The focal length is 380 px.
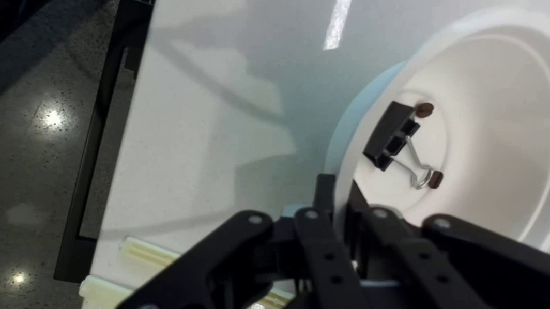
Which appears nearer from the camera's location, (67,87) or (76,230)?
(76,230)

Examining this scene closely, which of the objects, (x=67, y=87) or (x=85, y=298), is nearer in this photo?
(x=85, y=298)

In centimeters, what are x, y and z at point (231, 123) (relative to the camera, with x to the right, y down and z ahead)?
(-2.3, -1.6, 19.4)

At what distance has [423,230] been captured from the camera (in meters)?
0.124

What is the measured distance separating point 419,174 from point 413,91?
5.2cm

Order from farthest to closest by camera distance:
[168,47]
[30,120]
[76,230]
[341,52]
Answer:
[30,120] → [76,230] → [341,52] → [168,47]

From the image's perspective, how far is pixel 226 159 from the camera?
0.196m

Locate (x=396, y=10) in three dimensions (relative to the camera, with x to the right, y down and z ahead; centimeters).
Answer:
(6.8, -8.1, 21.4)

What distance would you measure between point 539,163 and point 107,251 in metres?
0.224

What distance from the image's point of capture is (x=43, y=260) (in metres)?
0.977

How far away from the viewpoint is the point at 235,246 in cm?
10.9

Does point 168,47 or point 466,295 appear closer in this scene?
point 466,295

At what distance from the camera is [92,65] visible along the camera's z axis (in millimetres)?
943

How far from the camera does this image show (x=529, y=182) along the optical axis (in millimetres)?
205

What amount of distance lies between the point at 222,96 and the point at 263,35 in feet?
0.124

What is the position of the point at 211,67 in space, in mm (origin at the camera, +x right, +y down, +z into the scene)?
(-32, -43, 187)

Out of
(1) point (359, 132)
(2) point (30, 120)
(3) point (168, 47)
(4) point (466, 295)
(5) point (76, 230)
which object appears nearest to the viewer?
(4) point (466, 295)

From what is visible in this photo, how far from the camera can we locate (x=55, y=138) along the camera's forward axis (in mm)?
942

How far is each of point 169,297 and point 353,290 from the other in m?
0.043

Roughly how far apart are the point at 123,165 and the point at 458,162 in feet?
0.609

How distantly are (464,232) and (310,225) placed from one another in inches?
1.82

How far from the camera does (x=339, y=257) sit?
9.9cm

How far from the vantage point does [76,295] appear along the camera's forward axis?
1.014 meters
